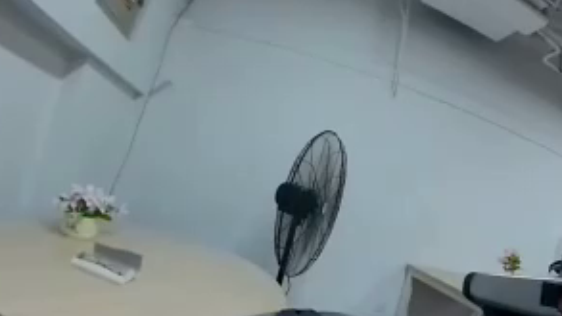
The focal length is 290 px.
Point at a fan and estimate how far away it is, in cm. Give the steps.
Location: (307, 196)
Endpoints: (274, 196), (334, 216)
Apparent span = √((334 − 274)² + (216 − 196)²) = 63 px
Real span ≈ 35.6 cm
Depth = focal length × real span / apparent span = 290 × 35.6 / 63 = 163.9 cm
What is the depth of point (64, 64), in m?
1.167
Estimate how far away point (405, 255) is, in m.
2.262
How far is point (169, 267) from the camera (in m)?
0.856
